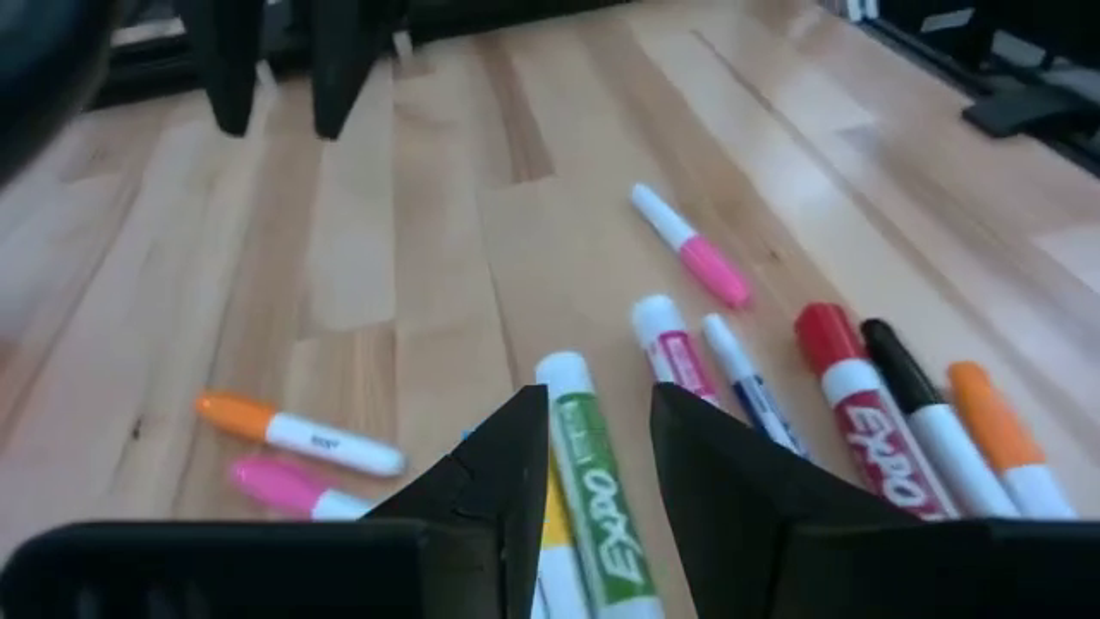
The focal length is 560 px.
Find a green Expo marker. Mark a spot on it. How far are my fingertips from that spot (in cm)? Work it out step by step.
Where the fingertips would meet: at (605, 412), depth ≈ 11.0 cm
Green Expo marker: at (592, 490), depth ≈ 15.8 cm
Ahead = object depth - fingertip depth = 15.8 - 11.0 = 4.8 cm
Right of the fingertips ≈ 0.1 cm
Down from the fingertips ≈ 3.1 cm
Total distance = √(ahead² + right² + down²) = √(4.8² + 0.1² + 3.1²) = 5.7 cm
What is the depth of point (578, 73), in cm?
37.1
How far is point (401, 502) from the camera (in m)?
0.062
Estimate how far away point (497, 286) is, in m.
0.243
